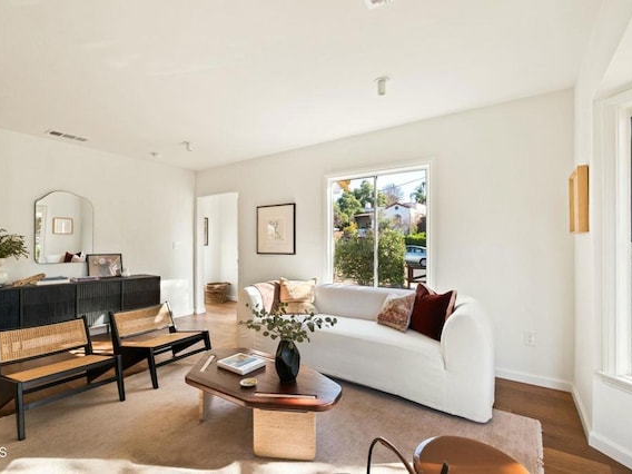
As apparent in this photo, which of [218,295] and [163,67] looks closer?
[163,67]

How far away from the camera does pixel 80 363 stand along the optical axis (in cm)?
255

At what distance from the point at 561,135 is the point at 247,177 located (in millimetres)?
3954

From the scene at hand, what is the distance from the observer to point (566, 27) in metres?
2.02

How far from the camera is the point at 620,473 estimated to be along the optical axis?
1.79 m

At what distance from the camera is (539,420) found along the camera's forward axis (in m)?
2.35

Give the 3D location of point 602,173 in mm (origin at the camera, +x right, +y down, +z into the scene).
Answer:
(1735, -387, 2026)

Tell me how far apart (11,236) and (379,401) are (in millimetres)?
4463

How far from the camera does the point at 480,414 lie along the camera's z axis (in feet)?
7.50

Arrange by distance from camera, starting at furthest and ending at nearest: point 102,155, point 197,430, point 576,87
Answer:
point 102,155
point 576,87
point 197,430

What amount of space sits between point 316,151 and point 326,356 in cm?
265

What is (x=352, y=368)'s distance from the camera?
113 inches

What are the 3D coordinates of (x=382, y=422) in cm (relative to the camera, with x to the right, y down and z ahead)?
(46, 128, 231)

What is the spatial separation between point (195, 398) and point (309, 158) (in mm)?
3133

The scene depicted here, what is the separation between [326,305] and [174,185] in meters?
3.54

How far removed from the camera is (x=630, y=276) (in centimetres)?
196

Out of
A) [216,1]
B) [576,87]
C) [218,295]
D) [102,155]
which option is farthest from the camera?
[218,295]

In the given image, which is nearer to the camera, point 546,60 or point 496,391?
point 546,60

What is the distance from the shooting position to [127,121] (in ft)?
11.7

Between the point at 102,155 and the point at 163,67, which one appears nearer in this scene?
the point at 163,67

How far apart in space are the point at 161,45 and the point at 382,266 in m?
2.98

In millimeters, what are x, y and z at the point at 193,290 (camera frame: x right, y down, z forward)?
(-2186, 960, 5909)

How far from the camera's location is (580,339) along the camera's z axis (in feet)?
8.25
